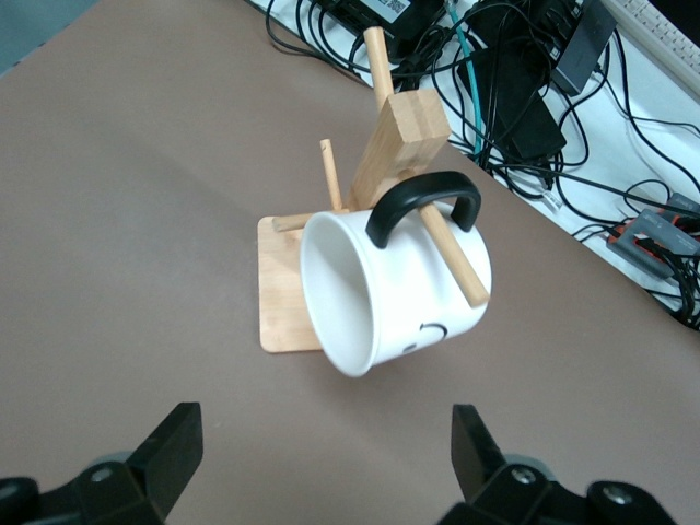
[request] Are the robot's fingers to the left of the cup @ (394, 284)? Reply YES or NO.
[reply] YES.
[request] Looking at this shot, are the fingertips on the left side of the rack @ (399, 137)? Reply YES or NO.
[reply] YES.
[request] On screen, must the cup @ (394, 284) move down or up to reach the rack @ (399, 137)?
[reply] Up.
